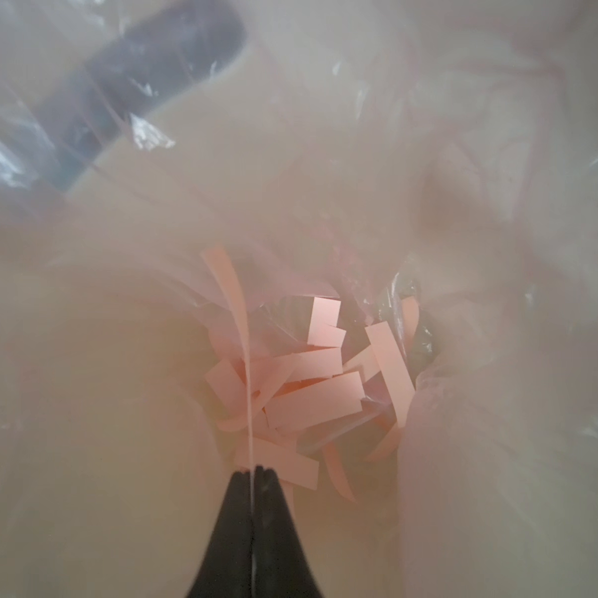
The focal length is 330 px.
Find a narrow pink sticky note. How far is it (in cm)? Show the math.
Location: (330, 399)
Edges: (268, 419), (363, 389)
Apparent span = sqrt((363 - 268)**2 + (419 - 389)**2) = 100 px
Actual span ~ 7.5 cm
Depth = focal length * actual span / apparent span = 330 * 7.5 / 100 = 24.8 cm
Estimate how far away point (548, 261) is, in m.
0.130
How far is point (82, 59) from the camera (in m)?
0.076
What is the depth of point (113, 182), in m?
0.099
